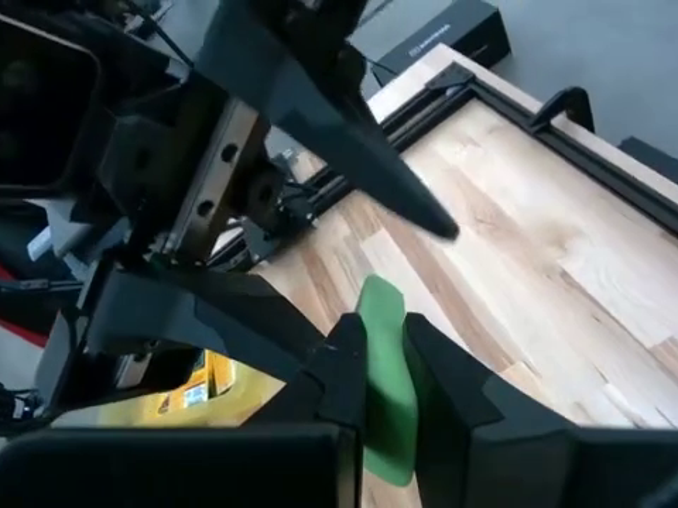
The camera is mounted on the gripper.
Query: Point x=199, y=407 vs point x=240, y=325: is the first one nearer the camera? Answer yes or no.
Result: no
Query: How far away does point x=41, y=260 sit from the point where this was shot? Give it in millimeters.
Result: I'd estimate 1544 mm.
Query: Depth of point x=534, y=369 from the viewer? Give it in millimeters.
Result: I'd say 451 mm.
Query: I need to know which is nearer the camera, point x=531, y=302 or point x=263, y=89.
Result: Point x=263, y=89 is the nearer one.
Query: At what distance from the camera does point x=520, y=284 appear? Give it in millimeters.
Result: Maybe 505 mm.
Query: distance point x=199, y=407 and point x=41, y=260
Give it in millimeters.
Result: It's about 1255 mm.
